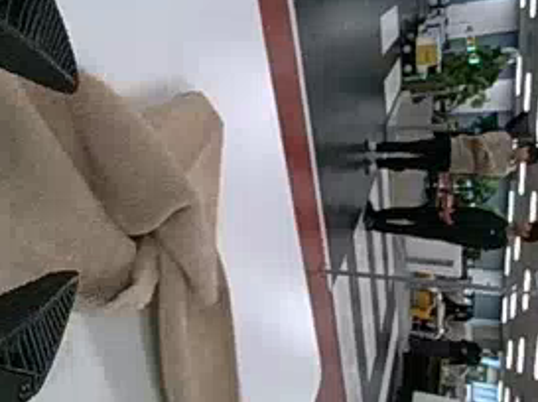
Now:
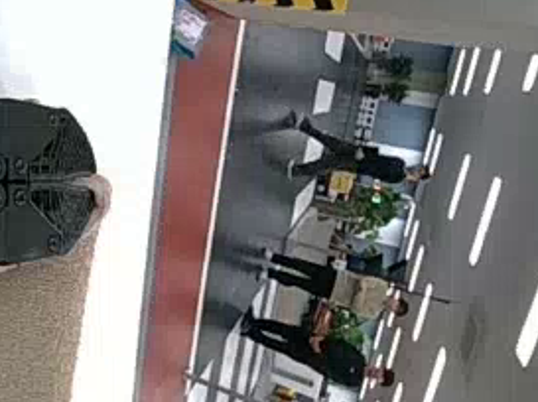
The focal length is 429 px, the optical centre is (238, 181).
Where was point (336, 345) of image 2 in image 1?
[468, 214]
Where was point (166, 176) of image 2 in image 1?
hidden
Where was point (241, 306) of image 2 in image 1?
[358, 203]
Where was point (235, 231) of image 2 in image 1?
[332, 132]
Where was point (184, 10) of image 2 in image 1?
out of view
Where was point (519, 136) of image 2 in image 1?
out of view
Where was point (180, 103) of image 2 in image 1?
hidden
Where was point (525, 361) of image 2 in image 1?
out of view
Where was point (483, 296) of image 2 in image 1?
out of view
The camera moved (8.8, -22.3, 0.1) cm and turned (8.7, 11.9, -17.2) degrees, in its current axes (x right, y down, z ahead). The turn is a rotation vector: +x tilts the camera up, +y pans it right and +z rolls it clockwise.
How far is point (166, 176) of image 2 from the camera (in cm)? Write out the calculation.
Same point in image 1: hidden, so can't triangulate
Depth by eye: about 244.8 cm
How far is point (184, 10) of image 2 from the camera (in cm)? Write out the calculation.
Same point in image 1: out of view, so can't triangulate
Depth by eye: about 197.6 cm
